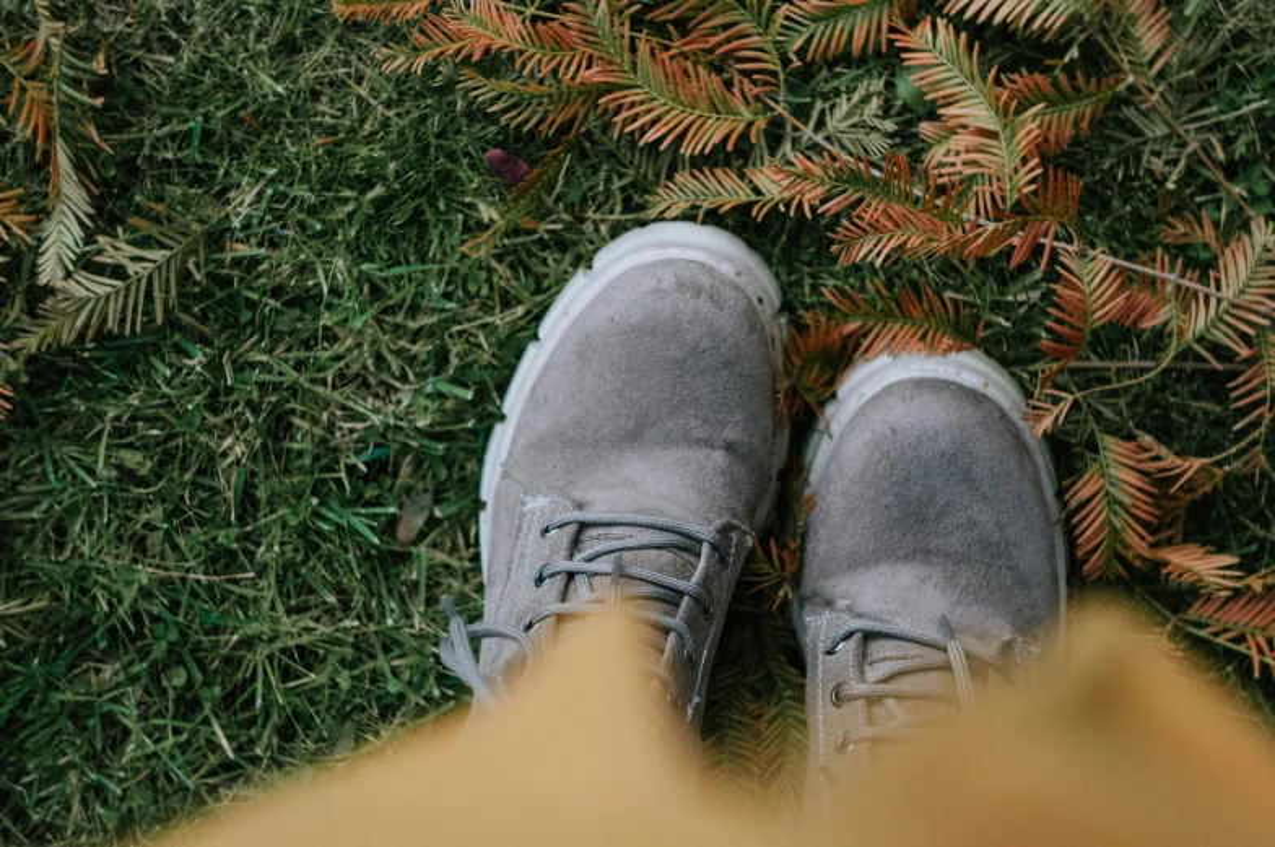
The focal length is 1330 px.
Q1. the depth at the gray suede shoe seen at (633, 457)? No need to be exact.
A1. 519mm.

Q2. Please report the distance between the lens and the white rubber sole seen at (599, 280). No need to be exact.
A2. 525mm.

Q3. what is distance between the gray shoelace seen at (596, 600) and the shoe tongue seen at (931, 678)
No need to be exact.
A3. 128mm.

Q4. Estimate the camera's range to the pine frond seen at (62, 135). No need to be exact.
A4. 513mm.

Q5. I'm wondering how far the pair of gray suede shoes seen at (701, 486) is from the white rubber sole seen at (599, 280). No need to be exact.
A5. 92mm.

